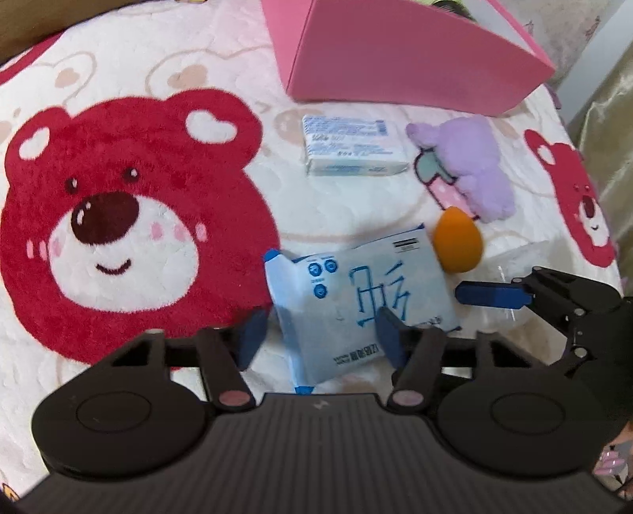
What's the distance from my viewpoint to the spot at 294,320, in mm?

155 millimeters

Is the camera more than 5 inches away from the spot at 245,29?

Yes

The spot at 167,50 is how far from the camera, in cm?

20.4 centimeters

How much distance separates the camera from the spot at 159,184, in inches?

6.9 inches

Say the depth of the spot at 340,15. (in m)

0.141 meters

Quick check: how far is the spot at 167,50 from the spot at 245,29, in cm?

8.1 centimeters

